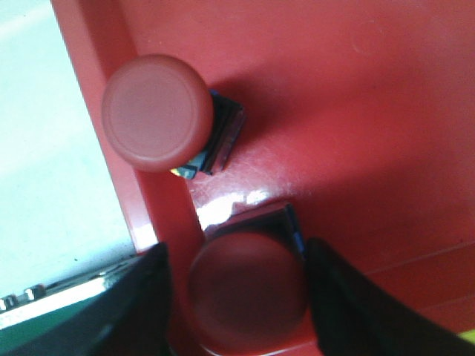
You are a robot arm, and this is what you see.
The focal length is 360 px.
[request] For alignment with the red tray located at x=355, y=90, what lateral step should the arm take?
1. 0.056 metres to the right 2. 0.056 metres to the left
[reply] 1
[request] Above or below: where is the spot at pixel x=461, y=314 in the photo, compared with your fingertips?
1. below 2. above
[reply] 1
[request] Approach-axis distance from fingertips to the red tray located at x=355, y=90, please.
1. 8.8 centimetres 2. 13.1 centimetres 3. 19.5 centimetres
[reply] 1
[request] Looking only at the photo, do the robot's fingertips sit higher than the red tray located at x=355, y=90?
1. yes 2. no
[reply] 2
